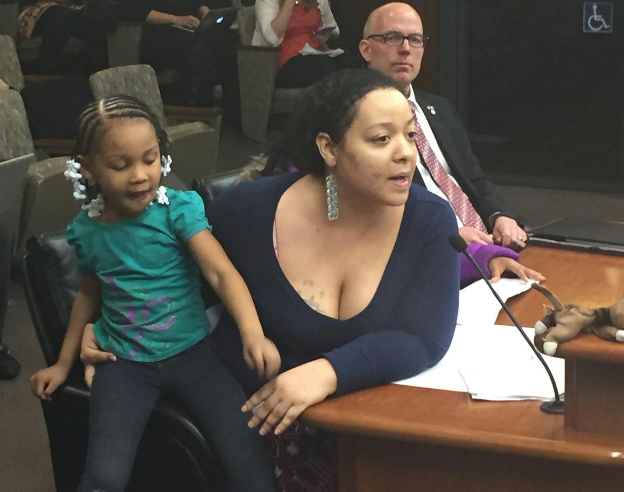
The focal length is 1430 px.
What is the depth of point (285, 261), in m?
2.569
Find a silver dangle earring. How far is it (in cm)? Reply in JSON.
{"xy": [332, 196], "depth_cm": 257.5}
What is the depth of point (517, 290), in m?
2.758
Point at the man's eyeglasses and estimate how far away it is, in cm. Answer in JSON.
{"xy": [401, 38], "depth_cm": 355.6}
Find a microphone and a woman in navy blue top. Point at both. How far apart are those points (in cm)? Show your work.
Microphone: at (546, 405), depth ≈ 219.6 cm
Woman in navy blue top: at (338, 262), depth ≈ 255.6 cm
Gap across the image ≈ 37.7 cm
Depth gap = 255.6 - 219.6 = 36.0 cm
Total distance = √(gap across the image² + depth gap²) = √(37.7² + 36.0²) = 52.1 cm
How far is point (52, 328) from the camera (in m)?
2.763
